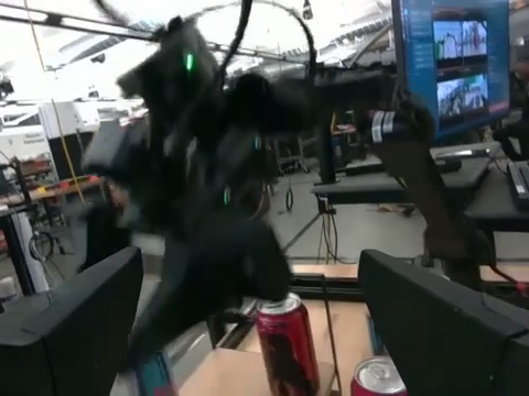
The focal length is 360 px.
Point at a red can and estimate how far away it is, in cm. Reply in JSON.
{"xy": [283, 326], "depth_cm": 41.3}
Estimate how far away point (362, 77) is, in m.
0.394
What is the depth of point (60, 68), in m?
4.983
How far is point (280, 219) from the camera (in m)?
4.195
